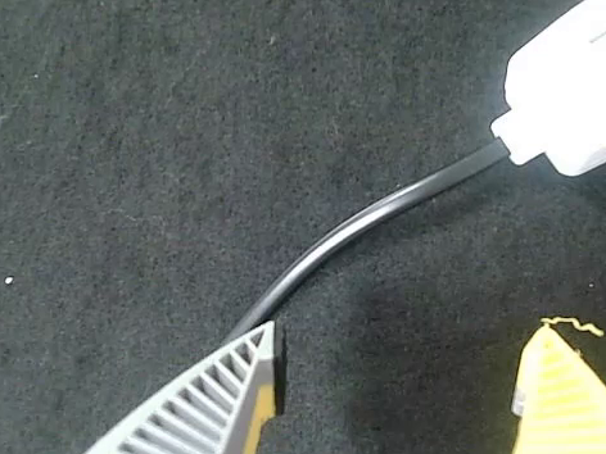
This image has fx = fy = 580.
- Find the depth of the spot at pixel [306, 327].
(1) 5.7 inches
(2) 12.1 inches
- (1)
- What's the as-the-crow-flies distance from the spot at pixel [595, 273] to the spot at pixel [493, 298]? (Unit: inches)
- 0.9 inches
- Tell me how far into the scene the spot at pixel [168, 57] sits, measured from the camera.
(1) 12.3 inches
(2) 2.1 inches
(3) 3.8 inches
(4) 6.8 inches
- (4)
- Please tell me the depth of the spot at pixel [434, 404] as seen from the camera.
(1) 5.3 inches
(2) 9.2 inches
- (1)
- How far apart are the spot at pixel [168, 57] and the spot at pixel [75, 30] in real space, point to point? (Unit: inches)
- 1.4 inches
- Relative to the camera, is the spot at pixel [75, 30] farther off than the spot at pixel [595, 273]?
(1) No
(2) Yes
- (2)
